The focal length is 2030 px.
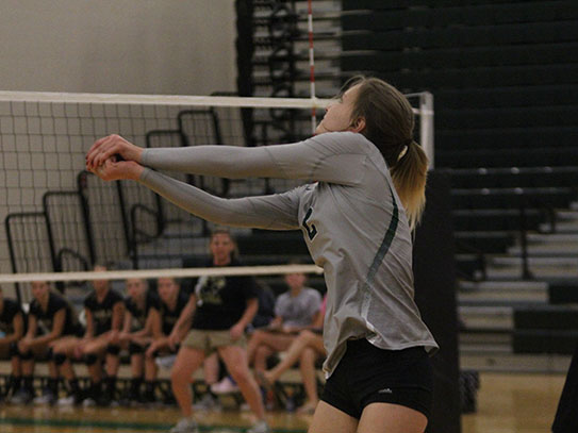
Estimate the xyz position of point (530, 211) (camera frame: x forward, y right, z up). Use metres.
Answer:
(20.65, 2.45, 0.05)

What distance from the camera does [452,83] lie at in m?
22.3

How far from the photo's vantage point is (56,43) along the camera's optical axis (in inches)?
814

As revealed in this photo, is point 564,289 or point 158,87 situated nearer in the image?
point 564,289

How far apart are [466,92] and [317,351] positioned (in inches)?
251

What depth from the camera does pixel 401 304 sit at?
5.35 metres

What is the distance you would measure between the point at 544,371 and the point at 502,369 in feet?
1.37

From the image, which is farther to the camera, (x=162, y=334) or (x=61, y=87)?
(x=61, y=87)

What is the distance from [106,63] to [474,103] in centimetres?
401

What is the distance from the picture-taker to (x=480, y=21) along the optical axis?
2255cm

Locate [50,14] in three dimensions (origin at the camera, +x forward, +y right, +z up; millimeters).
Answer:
(20664, -2423, 2055)

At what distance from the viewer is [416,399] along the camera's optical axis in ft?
17.2

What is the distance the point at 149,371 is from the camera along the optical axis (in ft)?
56.5

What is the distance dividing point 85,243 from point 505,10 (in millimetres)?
5345

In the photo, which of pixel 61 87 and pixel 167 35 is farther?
pixel 167 35

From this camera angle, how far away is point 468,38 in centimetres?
2237

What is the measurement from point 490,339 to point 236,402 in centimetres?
294

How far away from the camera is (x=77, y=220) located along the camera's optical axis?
68.8 feet

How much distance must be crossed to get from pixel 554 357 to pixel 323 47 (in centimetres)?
687

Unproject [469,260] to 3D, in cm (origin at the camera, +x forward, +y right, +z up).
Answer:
(2007, 178, -43)

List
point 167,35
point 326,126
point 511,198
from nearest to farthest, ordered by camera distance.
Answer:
point 326,126 → point 511,198 → point 167,35

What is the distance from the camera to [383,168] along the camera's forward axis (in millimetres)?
5454

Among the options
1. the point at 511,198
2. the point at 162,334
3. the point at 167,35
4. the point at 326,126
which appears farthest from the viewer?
the point at 167,35
